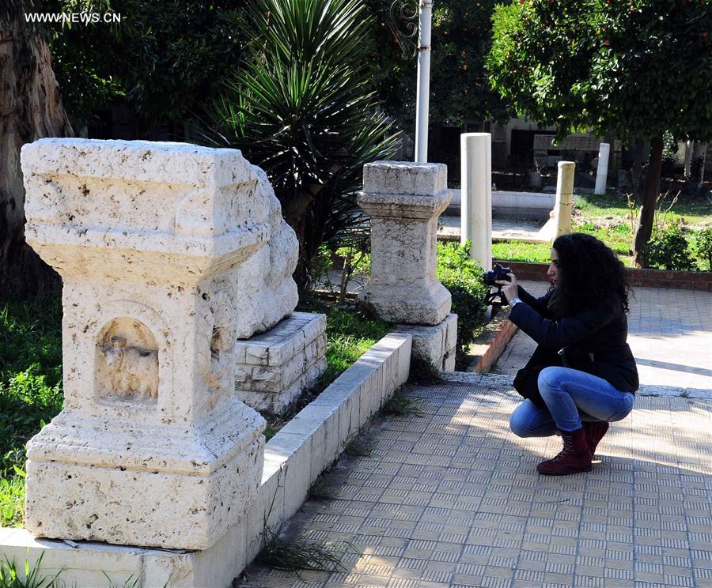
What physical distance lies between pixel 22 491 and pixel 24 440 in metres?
0.77

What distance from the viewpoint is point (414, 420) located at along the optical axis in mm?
5832

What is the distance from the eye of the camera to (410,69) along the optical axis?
63.9ft

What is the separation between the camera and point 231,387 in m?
3.45

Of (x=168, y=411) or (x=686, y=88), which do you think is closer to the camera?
(x=168, y=411)

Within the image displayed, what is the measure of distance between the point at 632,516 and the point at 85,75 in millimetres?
9029

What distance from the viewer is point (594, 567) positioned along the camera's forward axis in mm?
3881

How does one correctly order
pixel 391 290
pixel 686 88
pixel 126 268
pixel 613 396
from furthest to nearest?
pixel 686 88
pixel 391 290
pixel 613 396
pixel 126 268

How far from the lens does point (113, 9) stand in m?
9.08

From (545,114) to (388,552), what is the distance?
10.7 meters

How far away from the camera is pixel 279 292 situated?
5.54 metres

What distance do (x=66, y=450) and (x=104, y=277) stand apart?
0.62m

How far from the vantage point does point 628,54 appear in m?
11.9

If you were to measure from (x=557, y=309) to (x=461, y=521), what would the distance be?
4.00 feet

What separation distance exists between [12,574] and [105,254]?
1.11 m

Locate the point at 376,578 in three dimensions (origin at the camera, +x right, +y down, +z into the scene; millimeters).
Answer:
(83, 1128, 3721)

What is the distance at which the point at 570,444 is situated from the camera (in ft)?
16.0

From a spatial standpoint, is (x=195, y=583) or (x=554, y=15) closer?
(x=195, y=583)

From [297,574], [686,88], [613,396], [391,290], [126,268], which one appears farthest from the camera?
[686,88]

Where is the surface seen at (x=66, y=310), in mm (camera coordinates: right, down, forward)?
(-979, 55, 3168)

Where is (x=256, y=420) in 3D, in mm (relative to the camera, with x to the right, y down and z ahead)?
(-377, 483, 3566)

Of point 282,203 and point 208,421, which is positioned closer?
point 208,421

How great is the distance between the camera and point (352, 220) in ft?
28.4
